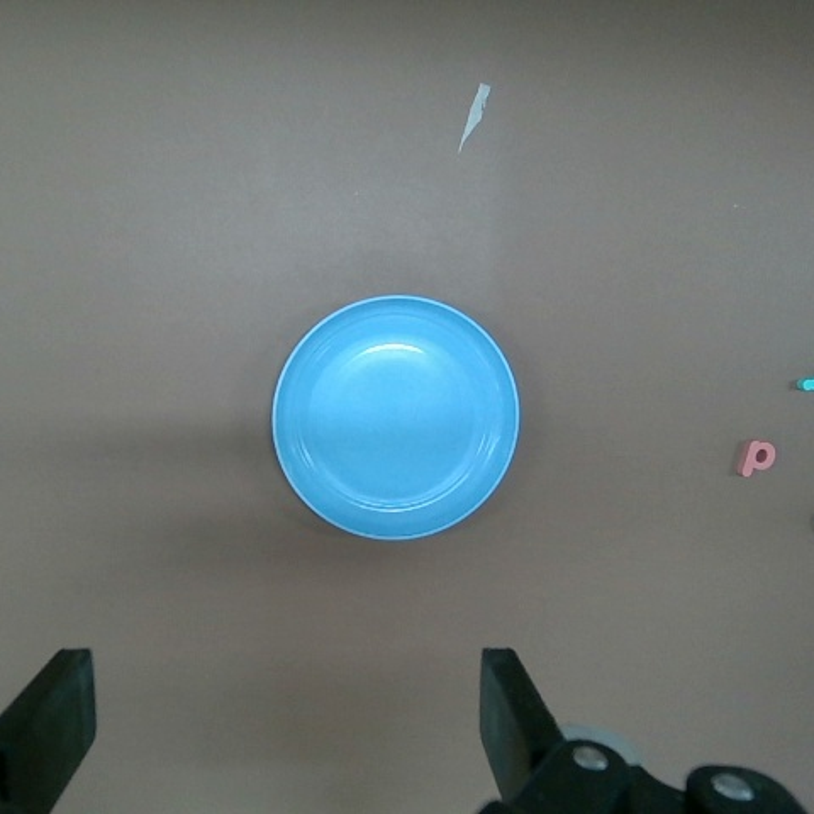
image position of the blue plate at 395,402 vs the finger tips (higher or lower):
Higher
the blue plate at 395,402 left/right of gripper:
Right
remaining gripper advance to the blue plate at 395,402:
379 millimetres
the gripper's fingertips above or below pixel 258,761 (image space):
Above
